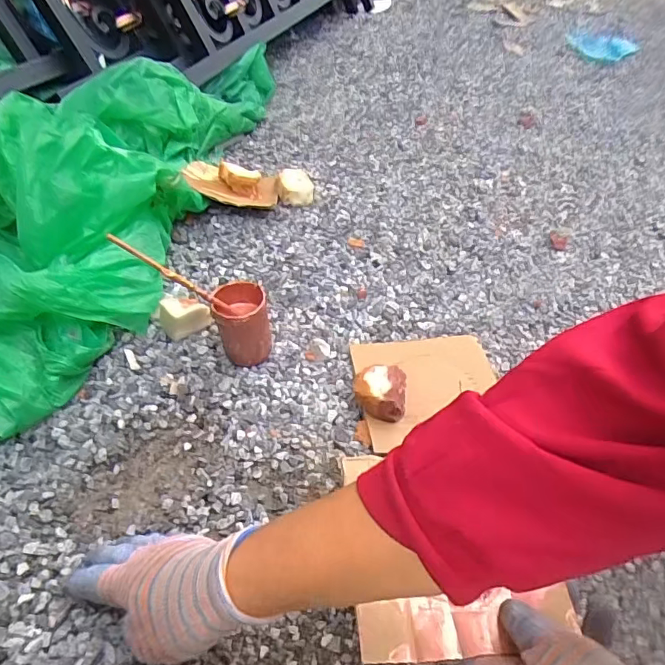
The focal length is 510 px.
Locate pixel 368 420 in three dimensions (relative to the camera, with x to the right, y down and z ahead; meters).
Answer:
(0.037, 0.089, 0.517)

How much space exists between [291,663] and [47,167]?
50.6 cm

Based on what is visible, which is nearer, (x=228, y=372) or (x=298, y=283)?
(x=228, y=372)

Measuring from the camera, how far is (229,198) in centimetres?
72.9

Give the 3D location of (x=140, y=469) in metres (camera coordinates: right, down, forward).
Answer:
(-0.181, 0.130, 0.480)

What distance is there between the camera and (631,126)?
1.140 meters

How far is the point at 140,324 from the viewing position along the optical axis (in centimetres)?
54.8

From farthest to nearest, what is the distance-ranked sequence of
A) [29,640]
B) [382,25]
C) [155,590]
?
[382,25] > [29,640] > [155,590]

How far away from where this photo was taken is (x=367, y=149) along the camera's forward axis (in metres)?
0.908

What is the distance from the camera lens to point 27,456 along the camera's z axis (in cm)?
46.8

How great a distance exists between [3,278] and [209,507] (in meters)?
0.296

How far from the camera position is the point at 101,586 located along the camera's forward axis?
0.342 metres

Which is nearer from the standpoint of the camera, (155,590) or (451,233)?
(155,590)

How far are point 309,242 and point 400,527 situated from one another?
1.684 ft

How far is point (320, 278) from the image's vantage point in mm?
659

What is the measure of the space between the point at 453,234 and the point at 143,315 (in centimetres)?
45.2

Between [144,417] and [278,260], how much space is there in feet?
0.894

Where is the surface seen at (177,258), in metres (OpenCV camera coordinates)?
(-0.201, -0.096, 0.659)

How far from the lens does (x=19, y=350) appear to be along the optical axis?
493mm

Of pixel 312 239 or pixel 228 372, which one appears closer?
pixel 228 372

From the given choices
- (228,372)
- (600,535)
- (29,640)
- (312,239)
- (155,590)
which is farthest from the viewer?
(312,239)

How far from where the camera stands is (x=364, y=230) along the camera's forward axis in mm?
740

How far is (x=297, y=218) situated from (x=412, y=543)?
573 mm
